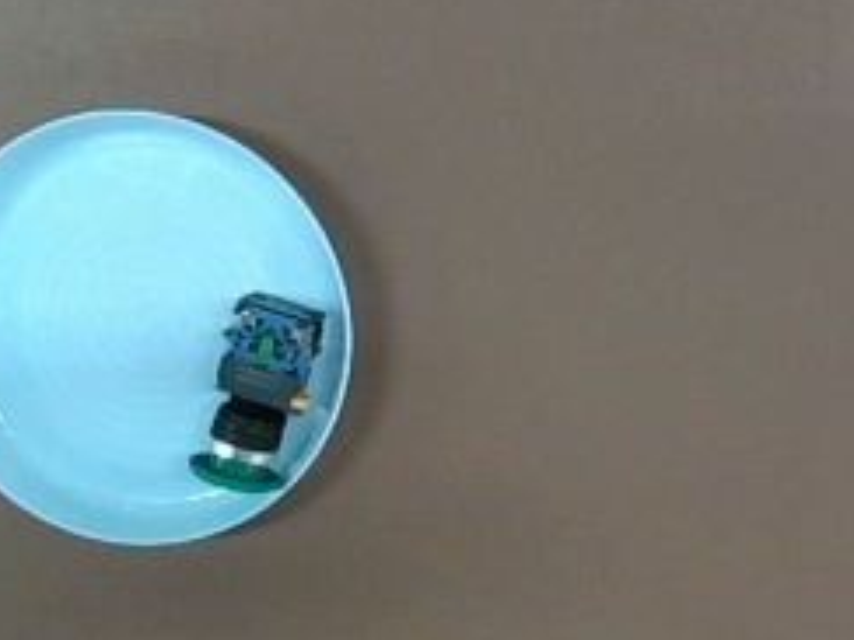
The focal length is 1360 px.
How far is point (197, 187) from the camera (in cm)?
57.0
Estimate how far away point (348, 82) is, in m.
0.563
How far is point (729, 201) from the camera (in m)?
0.562
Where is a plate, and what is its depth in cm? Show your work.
Position in the image: (57, 347)
Edges: (134, 110), (134, 543)
Size in the image = 543 − 110 = 433 px
True size ≈ 18.4 cm
Distance = focal length × true size / size in the image = 1360 × 18.4 / 433 = 57.8 cm
